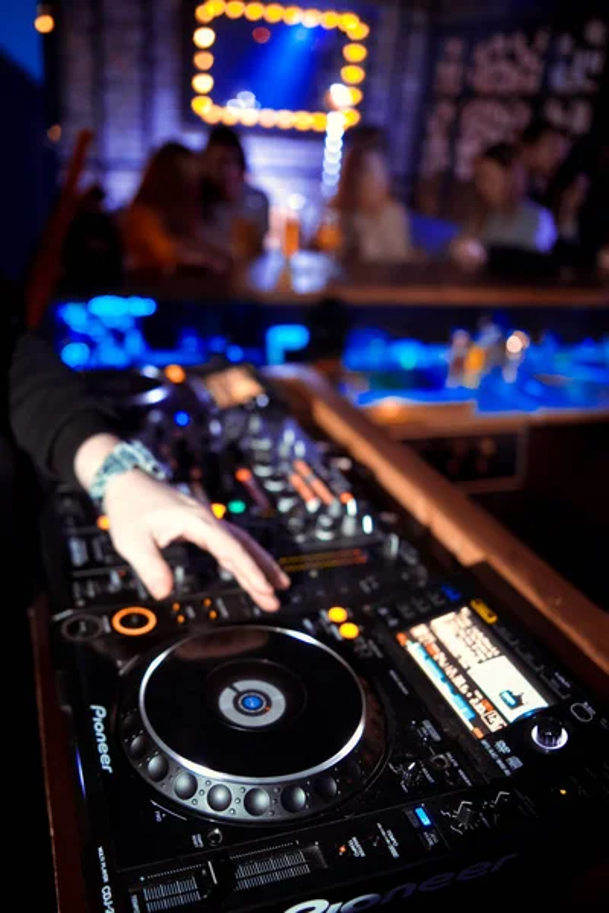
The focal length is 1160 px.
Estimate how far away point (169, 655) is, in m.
0.95
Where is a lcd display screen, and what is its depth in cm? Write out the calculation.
Location: (472, 671)
Opposite edges: (417, 624), (521, 717)
Size in the image = sqrt((521 - 417)^2 + (717 - 624)^2) = 140 px
Physical size ≈ 11.5 cm
Distance = focal length * physical size / size in the image = 1160 * 11.5 / 140 = 95.3 cm
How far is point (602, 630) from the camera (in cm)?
105.3
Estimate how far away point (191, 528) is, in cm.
103.8
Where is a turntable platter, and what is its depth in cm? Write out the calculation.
Location: (253, 723)
Opposite edges: (125, 714), (381, 732)
Size in the image = sqrt((381 - 125)^2 + (732 - 714)^2) = 257 px
Physical size ≈ 19.8 cm
Distance = focal length * physical size / size in the image = 1160 * 19.8 / 257 = 89.4 cm
